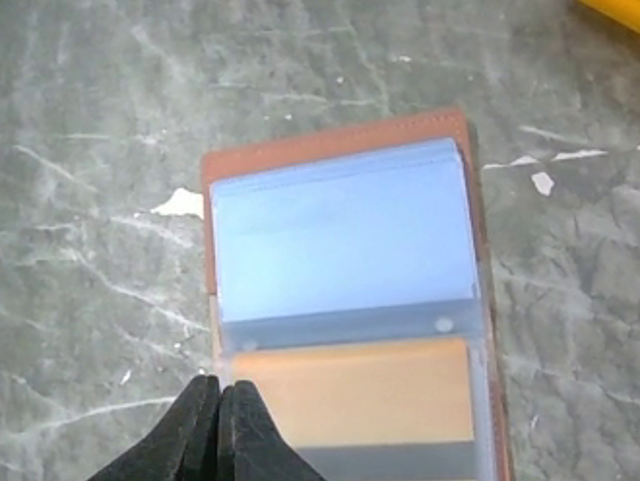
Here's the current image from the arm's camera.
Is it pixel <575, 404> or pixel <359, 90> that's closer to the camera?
Pixel <575, 404>.

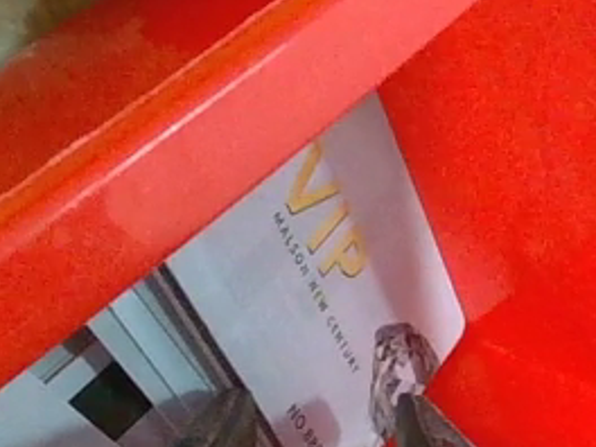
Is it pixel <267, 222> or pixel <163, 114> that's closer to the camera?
Pixel <163, 114>.

